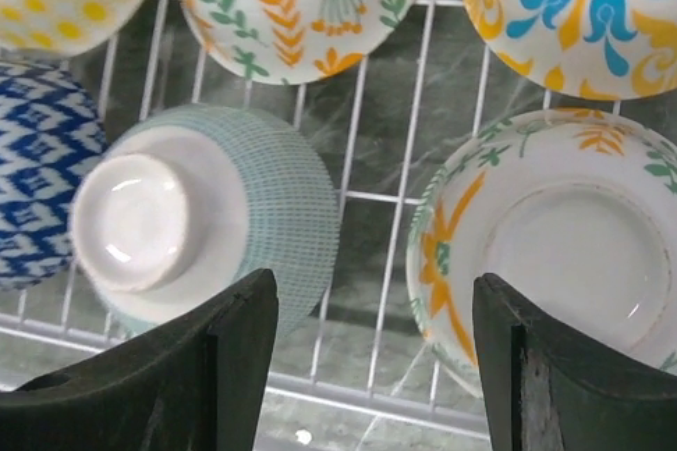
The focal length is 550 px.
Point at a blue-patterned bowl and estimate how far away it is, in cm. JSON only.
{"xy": [20, 130], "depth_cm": 23.4}
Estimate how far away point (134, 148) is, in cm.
20.8
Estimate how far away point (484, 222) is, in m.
0.18
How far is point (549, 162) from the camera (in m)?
0.18
